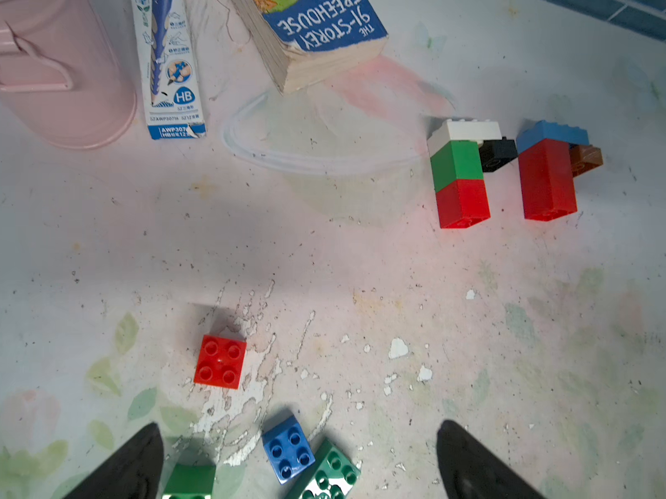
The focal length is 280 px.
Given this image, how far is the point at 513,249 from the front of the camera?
34.7 cm

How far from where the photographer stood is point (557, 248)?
368 millimetres

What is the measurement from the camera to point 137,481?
67mm

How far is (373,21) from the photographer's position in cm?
31.4

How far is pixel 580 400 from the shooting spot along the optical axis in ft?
1.093

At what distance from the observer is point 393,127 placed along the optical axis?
12.95 inches

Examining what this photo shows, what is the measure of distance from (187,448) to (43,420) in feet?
0.346

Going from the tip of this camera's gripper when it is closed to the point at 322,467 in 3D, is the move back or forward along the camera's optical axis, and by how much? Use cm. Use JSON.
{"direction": "forward", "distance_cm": 12.5}

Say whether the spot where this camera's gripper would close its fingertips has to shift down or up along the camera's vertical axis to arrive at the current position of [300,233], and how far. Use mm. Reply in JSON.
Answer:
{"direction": "up", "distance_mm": 69}

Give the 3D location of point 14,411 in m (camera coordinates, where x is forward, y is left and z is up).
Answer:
(0.170, 0.232, -0.110)

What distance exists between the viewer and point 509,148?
0.328m

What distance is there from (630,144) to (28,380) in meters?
0.726

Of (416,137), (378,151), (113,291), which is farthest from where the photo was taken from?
(416,137)

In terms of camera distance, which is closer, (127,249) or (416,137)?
(127,249)

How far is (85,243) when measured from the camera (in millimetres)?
208

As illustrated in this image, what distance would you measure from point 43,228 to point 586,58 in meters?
0.684

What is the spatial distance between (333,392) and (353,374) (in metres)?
0.024

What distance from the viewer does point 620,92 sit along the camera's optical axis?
1.543ft

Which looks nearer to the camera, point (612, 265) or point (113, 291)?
point (113, 291)

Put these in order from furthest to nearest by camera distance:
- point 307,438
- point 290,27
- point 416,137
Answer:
1. point 416,137
2. point 290,27
3. point 307,438

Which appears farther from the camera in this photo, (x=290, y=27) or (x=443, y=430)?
(x=290, y=27)

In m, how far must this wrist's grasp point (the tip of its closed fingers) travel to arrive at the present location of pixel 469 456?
0.050

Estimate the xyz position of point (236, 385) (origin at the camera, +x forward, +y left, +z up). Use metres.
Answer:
(0.189, 0.070, -0.092)

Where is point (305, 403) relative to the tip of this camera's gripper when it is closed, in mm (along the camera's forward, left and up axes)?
(147, 13, -72)

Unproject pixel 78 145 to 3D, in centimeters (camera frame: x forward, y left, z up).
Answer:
(21.5, 21.4, 8.2)

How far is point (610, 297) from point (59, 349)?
1.880 feet
